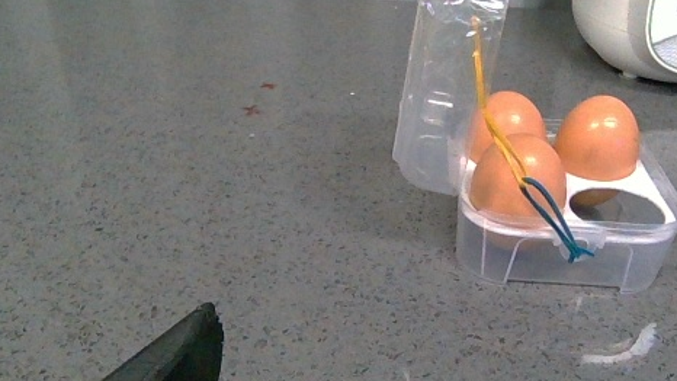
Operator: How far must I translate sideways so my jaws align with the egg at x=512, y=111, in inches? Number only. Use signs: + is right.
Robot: +1.7
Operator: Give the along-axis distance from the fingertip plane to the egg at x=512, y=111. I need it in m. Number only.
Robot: 0.187
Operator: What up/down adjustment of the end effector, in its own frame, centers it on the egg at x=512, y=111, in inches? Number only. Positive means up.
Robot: -1.3
